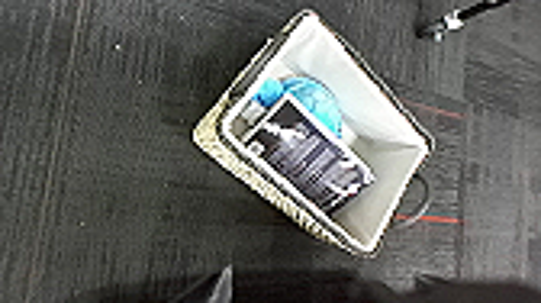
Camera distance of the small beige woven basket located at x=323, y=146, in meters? The depth is 0.551 m.
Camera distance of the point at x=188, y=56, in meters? The depth is 0.586 m.
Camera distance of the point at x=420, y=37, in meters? The depth is 0.844 m.
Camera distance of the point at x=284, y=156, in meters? The depth is 0.556 m.
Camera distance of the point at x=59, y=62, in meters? The depth is 0.498 m.
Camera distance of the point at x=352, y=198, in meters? The depth is 0.602 m.
